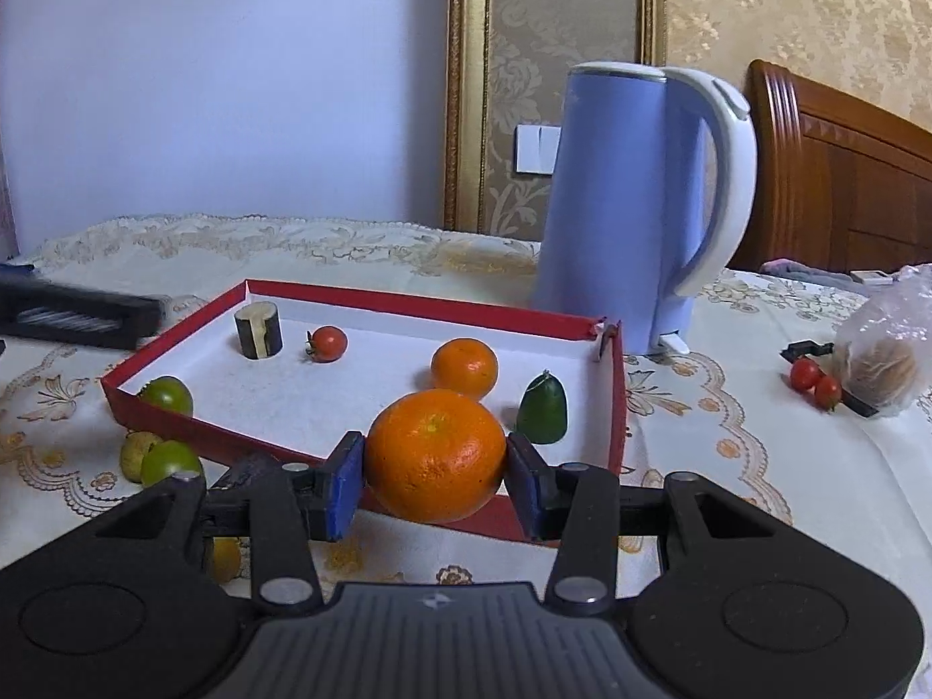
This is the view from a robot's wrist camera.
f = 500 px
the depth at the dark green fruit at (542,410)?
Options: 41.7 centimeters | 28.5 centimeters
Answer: 28.5 centimeters
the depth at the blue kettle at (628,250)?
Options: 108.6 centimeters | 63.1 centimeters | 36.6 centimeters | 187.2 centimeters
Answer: 36.6 centimeters
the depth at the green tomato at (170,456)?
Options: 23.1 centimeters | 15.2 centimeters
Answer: 23.1 centimeters
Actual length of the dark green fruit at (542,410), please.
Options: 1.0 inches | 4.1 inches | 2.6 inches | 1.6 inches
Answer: 1.6 inches
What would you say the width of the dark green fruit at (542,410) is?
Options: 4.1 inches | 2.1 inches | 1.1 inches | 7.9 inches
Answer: 1.1 inches
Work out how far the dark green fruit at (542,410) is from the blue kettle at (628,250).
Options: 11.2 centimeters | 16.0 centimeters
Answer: 16.0 centimeters
